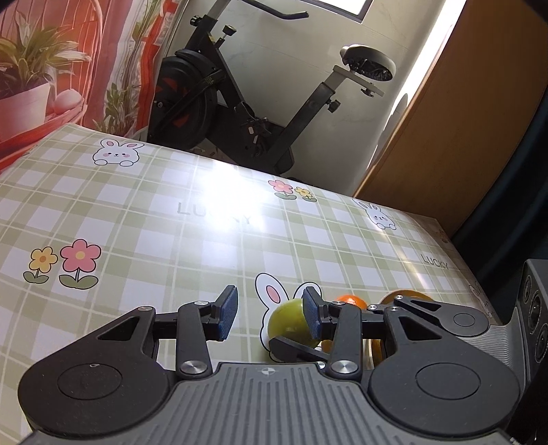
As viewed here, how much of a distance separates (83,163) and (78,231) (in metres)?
0.128

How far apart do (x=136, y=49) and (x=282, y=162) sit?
71.5cm

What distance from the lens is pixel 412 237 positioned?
446 millimetres

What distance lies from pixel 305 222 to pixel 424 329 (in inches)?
10.97

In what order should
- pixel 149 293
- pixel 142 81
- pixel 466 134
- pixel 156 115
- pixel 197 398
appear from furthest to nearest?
pixel 156 115, pixel 142 81, pixel 466 134, pixel 149 293, pixel 197 398

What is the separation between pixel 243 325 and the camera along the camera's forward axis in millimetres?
203

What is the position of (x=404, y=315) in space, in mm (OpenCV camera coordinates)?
(52, 32, 86)

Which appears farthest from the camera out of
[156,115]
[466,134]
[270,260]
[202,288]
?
[156,115]

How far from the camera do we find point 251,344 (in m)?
0.193

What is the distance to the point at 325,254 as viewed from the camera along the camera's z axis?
1.019 feet

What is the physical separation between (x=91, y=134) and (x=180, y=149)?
0.798 metres

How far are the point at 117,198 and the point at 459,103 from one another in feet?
2.287

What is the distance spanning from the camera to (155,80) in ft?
2.719

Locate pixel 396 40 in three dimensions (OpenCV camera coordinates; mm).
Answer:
(568, -849, 797)

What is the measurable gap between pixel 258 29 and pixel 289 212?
1.116 metres

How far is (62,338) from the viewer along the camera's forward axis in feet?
0.424

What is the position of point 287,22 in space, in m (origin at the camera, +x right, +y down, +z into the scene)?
(0.084, -0.964, 0.890)

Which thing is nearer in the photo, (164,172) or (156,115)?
(164,172)

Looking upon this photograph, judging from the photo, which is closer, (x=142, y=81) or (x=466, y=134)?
(x=466, y=134)

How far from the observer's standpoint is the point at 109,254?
0.198 meters

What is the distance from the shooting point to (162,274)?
209mm

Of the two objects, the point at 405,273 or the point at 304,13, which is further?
the point at 304,13

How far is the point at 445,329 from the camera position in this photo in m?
0.133
